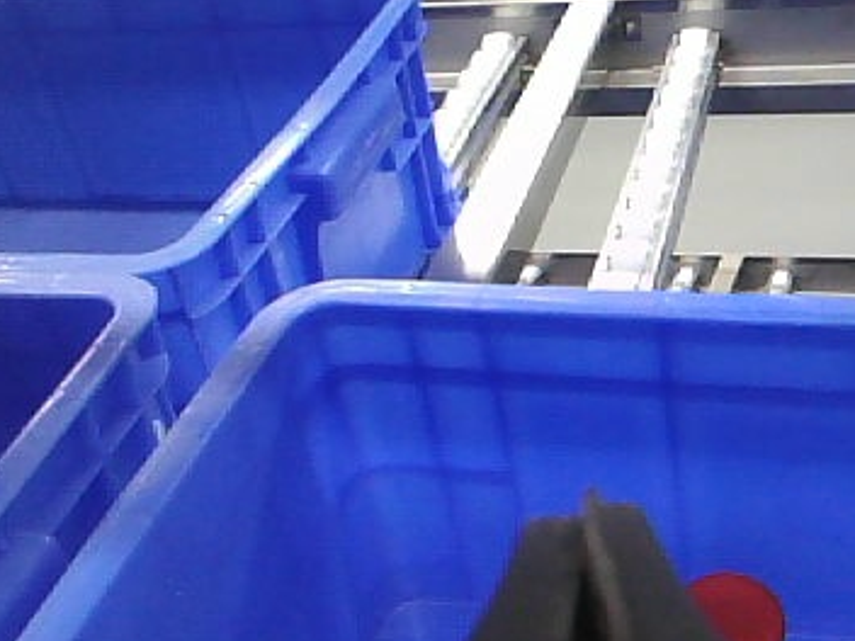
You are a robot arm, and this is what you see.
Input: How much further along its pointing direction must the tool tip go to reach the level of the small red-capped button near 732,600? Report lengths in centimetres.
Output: About 24.3 centimeters.
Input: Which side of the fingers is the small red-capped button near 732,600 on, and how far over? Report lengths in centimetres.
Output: Right by 5.3 centimeters.
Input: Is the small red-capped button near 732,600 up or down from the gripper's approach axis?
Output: Down.
